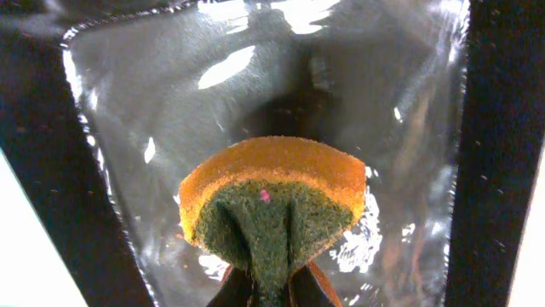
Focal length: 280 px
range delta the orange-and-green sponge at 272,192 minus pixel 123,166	-3 inches
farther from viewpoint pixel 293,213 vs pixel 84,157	pixel 84,157
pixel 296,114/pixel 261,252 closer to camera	pixel 261,252
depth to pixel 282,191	3 inches
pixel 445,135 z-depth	5 inches
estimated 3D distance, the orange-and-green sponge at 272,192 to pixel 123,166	4 inches
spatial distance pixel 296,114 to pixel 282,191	3 inches
